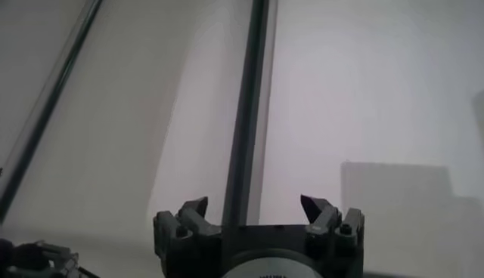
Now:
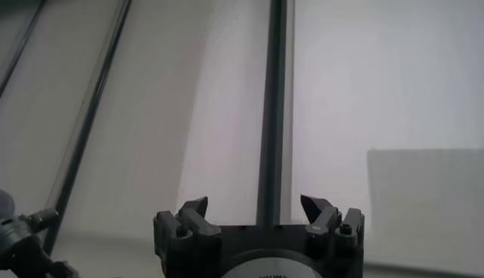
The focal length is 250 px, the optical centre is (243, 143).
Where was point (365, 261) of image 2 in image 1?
hidden
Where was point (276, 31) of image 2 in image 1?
[255, 32]
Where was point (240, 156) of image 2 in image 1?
[209, 155]
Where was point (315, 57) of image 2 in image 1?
[292, 60]
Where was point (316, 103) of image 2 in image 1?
[290, 105]
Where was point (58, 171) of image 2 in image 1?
[7, 162]
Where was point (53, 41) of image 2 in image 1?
[15, 22]
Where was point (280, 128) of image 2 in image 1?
[252, 128]
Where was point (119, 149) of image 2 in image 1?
[80, 142]
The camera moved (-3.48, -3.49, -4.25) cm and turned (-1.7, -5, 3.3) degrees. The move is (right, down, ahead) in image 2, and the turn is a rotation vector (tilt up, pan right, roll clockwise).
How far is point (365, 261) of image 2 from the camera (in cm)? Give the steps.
Same point in image 1: hidden, so can't triangulate
Depth by eye ≈ 91.8 cm
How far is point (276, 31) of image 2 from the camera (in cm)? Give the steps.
Same point in image 1: (255, 32)
Lens distortion: small
Without the rotation = (255, 32) rotated by (1.7, 5, -3.3) degrees = (271, 21)
Parallax in y = 21 - 31 = -10 px
Pixels from centre = 21 - 143 = -122 px
Depth = (focal length × move down - pixels from centre × move ahead) / parallax = (250 × (-3.49) - (-122) × (-4.25)) / (-10) = (-872.5 - 518.5) / (-10) = -1391 / (-10) = 139.1 cm
